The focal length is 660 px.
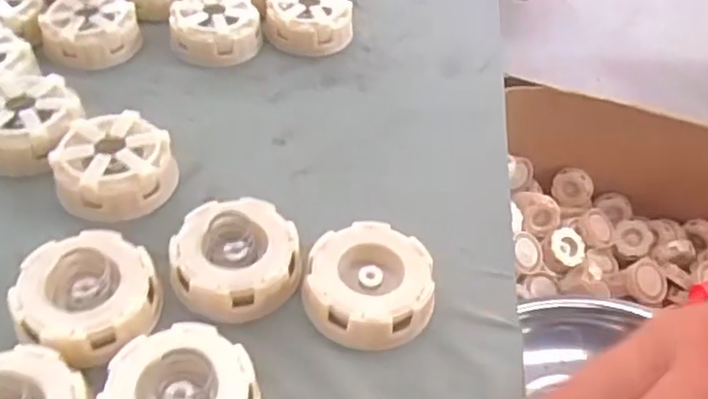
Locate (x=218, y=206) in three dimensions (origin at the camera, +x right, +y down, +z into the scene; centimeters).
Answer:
(-6.8, 0.4, 33.2)

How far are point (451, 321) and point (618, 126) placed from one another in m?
0.763

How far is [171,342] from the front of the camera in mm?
277

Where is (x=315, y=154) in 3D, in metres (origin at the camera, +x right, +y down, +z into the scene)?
(-0.023, -0.027, 0.396)

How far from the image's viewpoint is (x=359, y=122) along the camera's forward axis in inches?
16.58

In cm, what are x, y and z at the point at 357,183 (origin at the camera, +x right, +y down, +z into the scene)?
(0.2, -0.9, 38.8)

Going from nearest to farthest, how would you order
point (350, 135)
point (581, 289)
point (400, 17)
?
1. point (350, 135)
2. point (400, 17)
3. point (581, 289)

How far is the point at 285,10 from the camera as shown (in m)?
0.457

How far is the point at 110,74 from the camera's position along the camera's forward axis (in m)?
0.426

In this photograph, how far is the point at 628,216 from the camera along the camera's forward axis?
106.8 cm

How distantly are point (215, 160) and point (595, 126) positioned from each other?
2.463 ft

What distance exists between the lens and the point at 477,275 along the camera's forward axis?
344 millimetres

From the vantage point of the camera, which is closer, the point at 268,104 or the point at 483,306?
the point at 483,306

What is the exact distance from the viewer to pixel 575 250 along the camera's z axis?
39.27 inches

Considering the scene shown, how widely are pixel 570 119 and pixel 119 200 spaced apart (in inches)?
31.34

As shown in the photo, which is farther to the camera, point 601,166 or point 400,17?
point 601,166

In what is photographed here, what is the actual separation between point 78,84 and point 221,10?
0.104m

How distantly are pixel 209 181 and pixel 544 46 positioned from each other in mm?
1471

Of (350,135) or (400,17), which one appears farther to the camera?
(400,17)

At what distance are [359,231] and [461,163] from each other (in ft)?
0.342

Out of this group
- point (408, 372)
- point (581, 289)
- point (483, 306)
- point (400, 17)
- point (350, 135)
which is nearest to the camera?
point (408, 372)

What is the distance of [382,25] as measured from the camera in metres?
0.499

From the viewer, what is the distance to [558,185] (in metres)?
1.053
